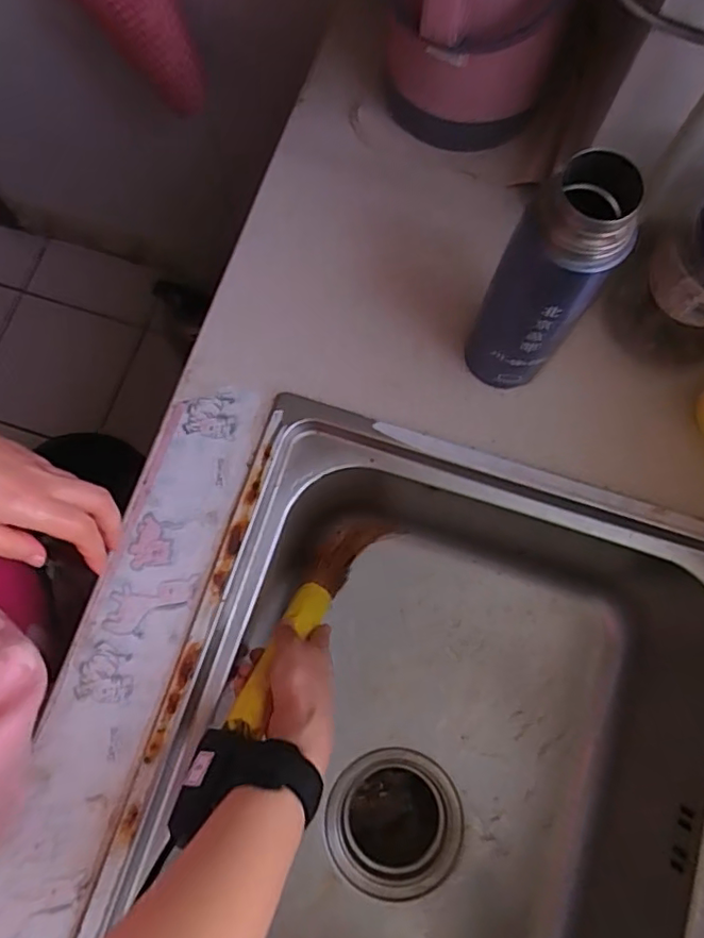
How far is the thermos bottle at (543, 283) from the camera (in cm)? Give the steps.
Edges: (629, 159), (470, 372)
Actual size ~ 18.7 cm
Apparent size = sqrt((629 - 470)**2 + (372 - 159)**2) = 266 px
Focal length ~ 620 px
Depth = focal length * actual size / apparent size = 620 * 18.7 / 266 = 43.6 cm
